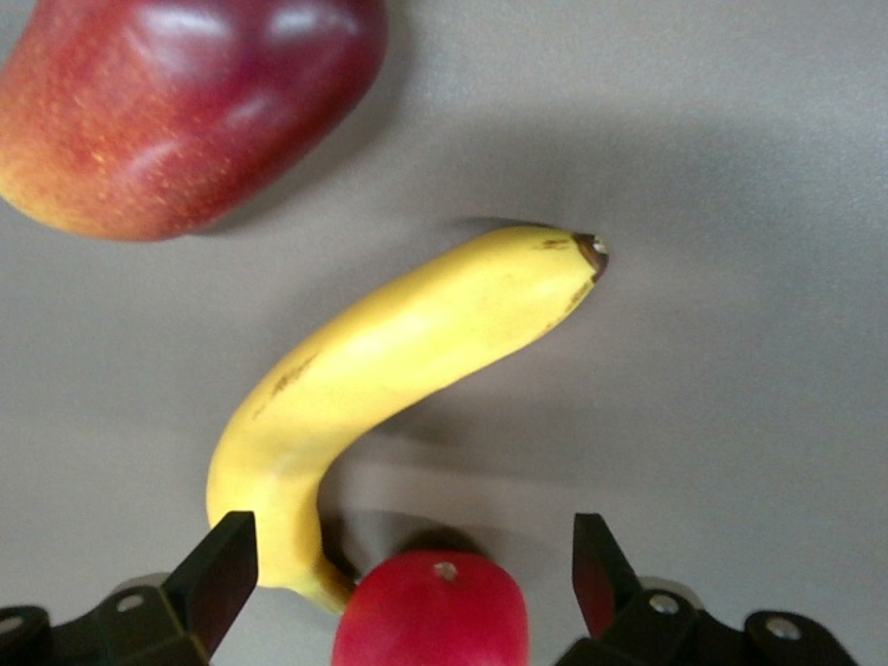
Question: How far does the apple at (430, 607) sit from the gripper fingertips? Reply in plain English.
Answer: The distance separating the apple at (430, 607) from the fingertips is 34 mm.

Question: How far does the banana sit from the gripper fingertips? Reply in plain English.
Answer: The distance separating the banana from the fingertips is 72 mm.

